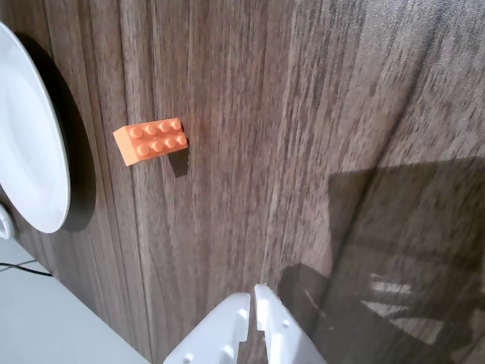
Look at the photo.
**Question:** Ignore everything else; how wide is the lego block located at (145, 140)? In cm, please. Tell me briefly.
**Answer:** I'd say 1.6cm.

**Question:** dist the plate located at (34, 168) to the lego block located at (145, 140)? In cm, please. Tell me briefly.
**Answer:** It comes to 21.3cm.

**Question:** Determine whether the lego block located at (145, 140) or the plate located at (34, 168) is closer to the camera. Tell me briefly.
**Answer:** The closer one is the lego block.

